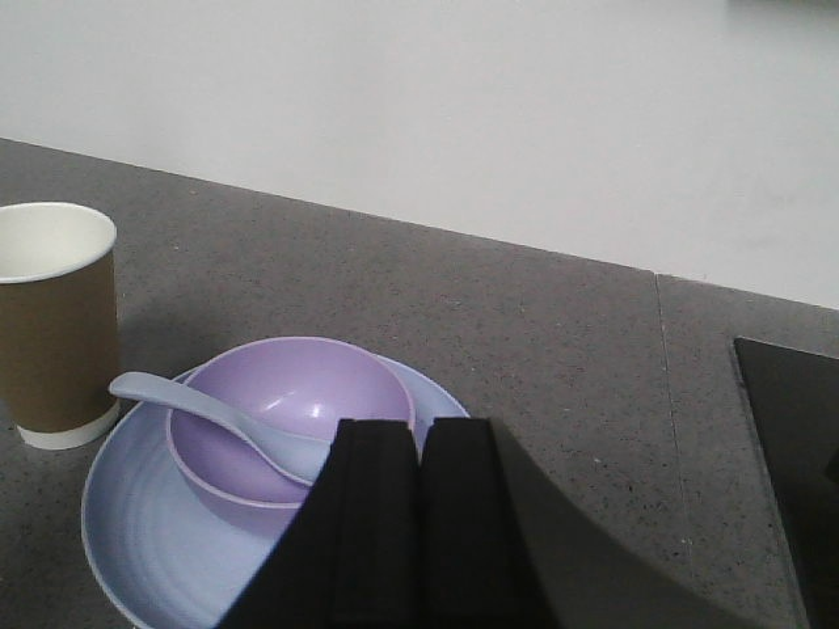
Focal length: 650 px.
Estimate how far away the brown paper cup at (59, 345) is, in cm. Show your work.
True span ≈ 14.7 cm
Edges: (59, 203), (59, 448)
Span in pixels = 448 − 203 = 245 px
Depth = focal length × true span ÷ span in pixels = 650 × 14.7 ÷ 245 = 39.0 cm
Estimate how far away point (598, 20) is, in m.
0.576
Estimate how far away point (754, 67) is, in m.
0.564
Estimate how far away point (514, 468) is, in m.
0.098
